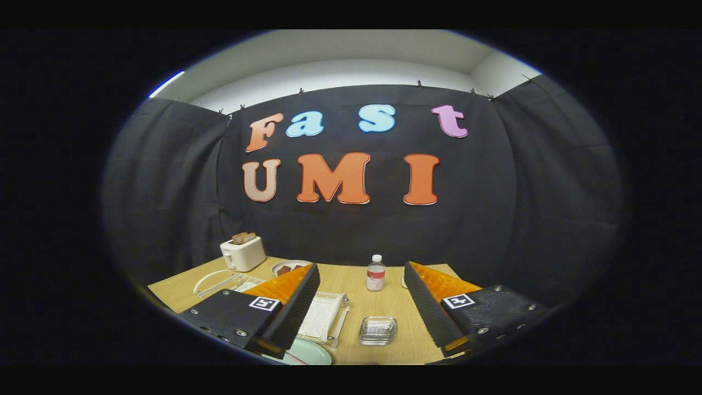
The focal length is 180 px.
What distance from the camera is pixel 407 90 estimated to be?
67.8cm

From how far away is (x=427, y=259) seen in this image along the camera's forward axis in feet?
2.558

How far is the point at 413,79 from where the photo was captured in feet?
2.258

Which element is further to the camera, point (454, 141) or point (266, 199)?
point (266, 199)

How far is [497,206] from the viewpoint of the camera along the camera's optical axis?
0.688 metres

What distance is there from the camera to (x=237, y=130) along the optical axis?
0.851 meters

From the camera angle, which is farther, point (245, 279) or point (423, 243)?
point (423, 243)

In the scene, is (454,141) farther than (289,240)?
No

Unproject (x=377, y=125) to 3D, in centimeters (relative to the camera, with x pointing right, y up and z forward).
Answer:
(9.3, 40.6, 73.4)

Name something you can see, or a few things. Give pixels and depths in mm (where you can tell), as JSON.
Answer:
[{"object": "white wire dish rack", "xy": [229, 283]}, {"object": "pale green plate", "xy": [310, 354]}, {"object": "small water bottle", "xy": [375, 272]}, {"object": "white rectangular basket", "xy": [323, 317], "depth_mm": 412}, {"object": "clear square glass dish", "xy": [378, 331]}, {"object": "wooden table", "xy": [351, 285], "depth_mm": 614}]

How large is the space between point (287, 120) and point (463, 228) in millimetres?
1066

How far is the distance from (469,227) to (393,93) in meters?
0.818

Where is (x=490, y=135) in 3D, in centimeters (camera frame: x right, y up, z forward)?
(66.9, 39.7, 64.7)

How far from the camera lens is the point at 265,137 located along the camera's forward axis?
2.731 feet

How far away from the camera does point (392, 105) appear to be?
27.77 inches

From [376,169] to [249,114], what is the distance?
87.9 centimetres

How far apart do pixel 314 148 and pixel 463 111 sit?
0.772m

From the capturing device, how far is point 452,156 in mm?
703
